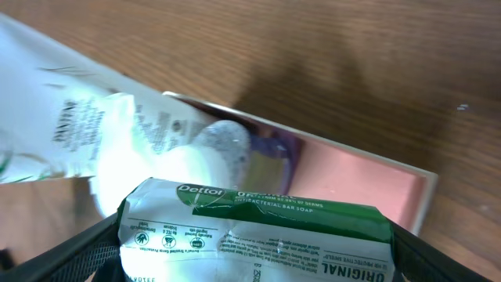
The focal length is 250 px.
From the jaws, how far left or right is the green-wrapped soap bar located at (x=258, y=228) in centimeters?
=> right by 0.3
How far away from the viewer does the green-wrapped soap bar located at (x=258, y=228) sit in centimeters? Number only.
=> 7.3
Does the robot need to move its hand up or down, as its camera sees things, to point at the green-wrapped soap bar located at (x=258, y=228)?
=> up
